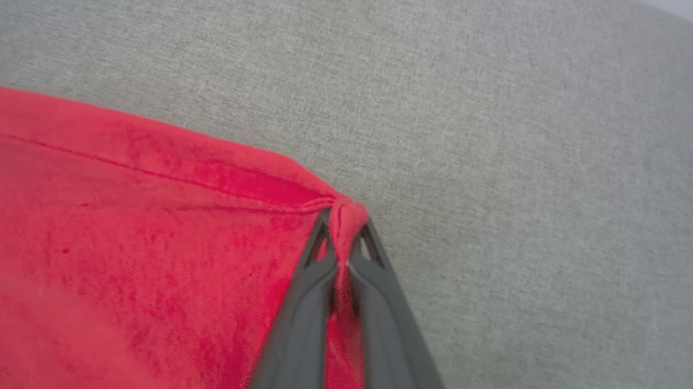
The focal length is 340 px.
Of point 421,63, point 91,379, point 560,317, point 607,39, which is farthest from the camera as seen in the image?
point 607,39

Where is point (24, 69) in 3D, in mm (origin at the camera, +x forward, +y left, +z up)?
(164, 166, 65)

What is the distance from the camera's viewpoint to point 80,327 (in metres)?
0.14

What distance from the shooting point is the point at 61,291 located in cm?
14.0

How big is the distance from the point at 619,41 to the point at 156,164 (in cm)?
29.4

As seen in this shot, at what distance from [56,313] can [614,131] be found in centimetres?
30.3

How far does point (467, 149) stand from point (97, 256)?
18.6 cm

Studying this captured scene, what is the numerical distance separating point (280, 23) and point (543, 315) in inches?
8.19

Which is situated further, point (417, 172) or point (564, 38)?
point (564, 38)

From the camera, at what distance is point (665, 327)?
17.0 cm

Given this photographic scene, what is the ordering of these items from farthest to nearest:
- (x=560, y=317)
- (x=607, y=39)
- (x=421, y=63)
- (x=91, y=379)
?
(x=607, y=39) > (x=421, y=63) > (x=560, y=317) > (x=91, y=379)

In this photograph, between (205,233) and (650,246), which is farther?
(650,246)

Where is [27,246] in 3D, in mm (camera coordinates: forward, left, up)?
(142, 143, -23)

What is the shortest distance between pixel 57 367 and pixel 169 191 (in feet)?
0.28

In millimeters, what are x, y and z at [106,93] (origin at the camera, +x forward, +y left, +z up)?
(165, 122, 51)

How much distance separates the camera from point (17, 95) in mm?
151

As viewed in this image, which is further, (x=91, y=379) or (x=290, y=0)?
(x=290, y=0)

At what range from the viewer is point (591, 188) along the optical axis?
0.18m

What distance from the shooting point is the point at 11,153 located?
0.15 metres

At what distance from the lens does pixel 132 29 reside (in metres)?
0.18

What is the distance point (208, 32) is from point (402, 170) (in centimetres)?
13.1

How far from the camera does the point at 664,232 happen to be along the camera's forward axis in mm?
184

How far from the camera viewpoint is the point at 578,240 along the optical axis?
17.5cm
